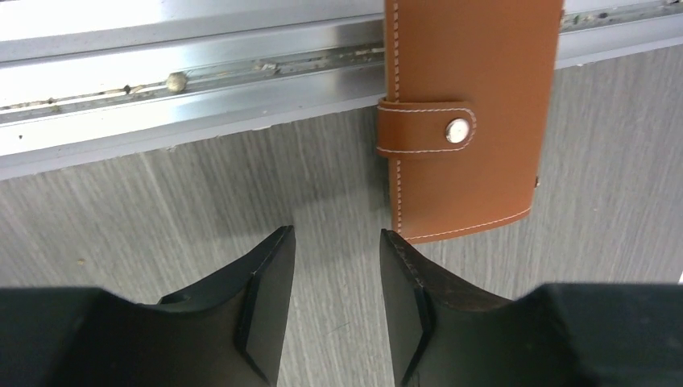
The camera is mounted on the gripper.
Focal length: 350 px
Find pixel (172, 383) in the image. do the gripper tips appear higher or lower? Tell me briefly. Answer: The gripper tips are higher in the image.
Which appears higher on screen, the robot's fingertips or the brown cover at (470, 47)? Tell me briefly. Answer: The brown cover at (470, 47) is higher in the picture.
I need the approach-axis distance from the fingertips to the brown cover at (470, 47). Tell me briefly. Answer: 4.3 centimeters ahead.
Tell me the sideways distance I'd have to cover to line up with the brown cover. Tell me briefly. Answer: About 5.2 centimeters right.
